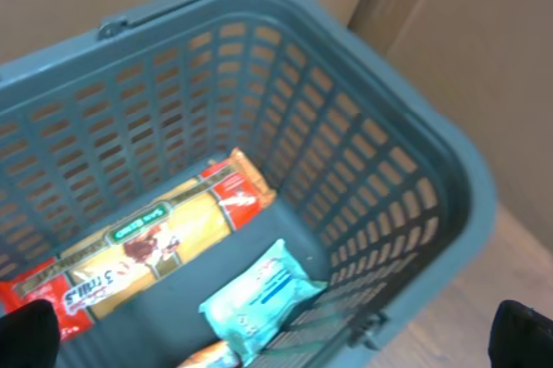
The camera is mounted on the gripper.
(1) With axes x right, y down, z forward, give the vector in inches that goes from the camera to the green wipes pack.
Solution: (-0.8, 5.7, 17.8)
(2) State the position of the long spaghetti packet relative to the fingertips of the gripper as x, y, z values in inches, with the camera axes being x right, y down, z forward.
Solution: (-6.0, 2.0, 13.8)
